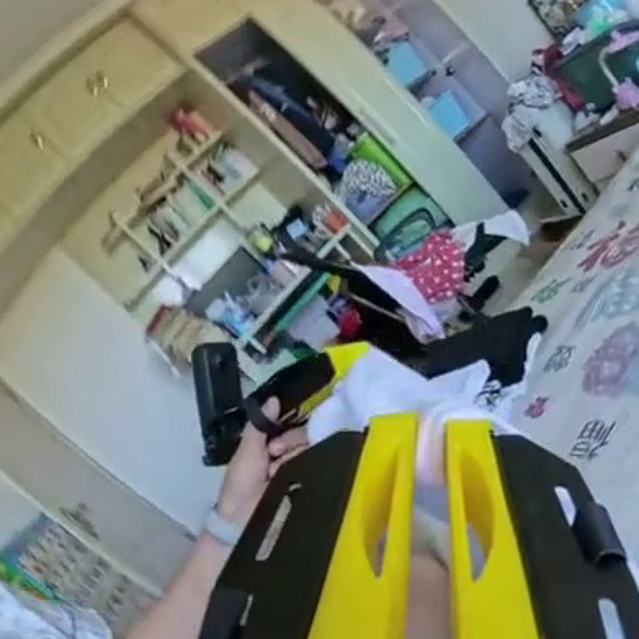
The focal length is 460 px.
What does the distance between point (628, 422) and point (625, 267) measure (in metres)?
0.385

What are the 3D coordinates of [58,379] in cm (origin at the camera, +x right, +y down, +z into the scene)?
(-158.3, 28.3, 257.7)

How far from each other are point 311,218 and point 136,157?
44.33 inches

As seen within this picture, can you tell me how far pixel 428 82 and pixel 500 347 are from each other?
2489 mm

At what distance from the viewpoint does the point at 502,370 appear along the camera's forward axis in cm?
70.9

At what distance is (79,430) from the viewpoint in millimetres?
2584

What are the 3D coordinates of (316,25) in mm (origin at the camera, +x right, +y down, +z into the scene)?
(-94, -1676, 2419)

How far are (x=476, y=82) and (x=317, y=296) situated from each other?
1594mm

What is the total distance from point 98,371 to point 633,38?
305.7cm

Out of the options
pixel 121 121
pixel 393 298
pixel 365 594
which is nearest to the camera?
pixel 365 594

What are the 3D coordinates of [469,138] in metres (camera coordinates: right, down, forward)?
(0.868, -1.152, 2.679)

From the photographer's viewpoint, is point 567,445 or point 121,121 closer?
point 567,445

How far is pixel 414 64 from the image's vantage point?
8.567ft

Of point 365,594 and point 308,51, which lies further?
point 308,51

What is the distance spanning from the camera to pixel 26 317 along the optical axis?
100.58 inches

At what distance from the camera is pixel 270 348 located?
8.099 feet

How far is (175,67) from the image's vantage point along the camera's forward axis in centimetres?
232.5

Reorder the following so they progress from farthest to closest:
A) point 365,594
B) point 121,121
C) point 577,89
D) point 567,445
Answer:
point 121,121, point 577,89, point 567,445, point 365,594

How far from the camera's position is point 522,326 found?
0.754 meters

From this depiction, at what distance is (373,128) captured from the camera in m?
2.447

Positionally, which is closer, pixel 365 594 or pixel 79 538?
pixel 365 594

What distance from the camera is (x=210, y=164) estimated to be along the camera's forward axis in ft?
8.920

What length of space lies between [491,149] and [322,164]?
104.9 centimetres
